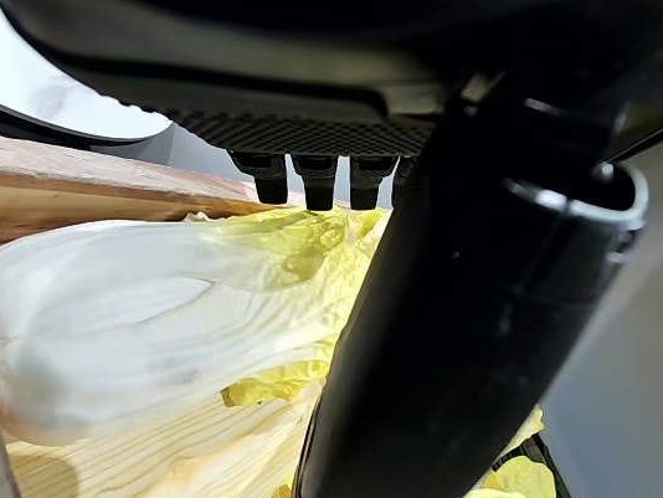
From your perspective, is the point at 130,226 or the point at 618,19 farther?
the point at 130,226

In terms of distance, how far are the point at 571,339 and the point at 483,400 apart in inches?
0.56

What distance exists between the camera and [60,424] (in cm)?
9.7

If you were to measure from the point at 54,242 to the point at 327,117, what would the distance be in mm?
93

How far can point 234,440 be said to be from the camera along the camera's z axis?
181 mm

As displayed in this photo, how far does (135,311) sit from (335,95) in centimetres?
9.4

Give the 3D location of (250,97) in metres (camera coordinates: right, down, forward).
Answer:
(-0.012, -0.023, 0.059)

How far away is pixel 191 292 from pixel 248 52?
0.321 feet

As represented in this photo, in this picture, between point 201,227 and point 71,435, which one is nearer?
point 71,435

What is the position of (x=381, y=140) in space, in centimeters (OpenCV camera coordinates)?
(1.0, -2.1, 7.2)

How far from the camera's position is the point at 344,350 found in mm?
57

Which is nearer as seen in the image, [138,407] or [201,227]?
[138,407]

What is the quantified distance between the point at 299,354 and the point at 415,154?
4.19 inches

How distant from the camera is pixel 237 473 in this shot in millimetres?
174

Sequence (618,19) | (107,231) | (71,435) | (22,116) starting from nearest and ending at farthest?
(618,19) → (71,435) → (107,231) → (22,116)

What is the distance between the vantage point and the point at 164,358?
0.384ft

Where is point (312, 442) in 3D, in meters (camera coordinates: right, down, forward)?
(-0.003, 0.036, 0.069)

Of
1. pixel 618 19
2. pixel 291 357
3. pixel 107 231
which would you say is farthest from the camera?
pixel 291 357

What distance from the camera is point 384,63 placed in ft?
0.163

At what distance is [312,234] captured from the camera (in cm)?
17.3

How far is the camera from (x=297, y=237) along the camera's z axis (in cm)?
16.9

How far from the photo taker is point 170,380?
4.65 inches
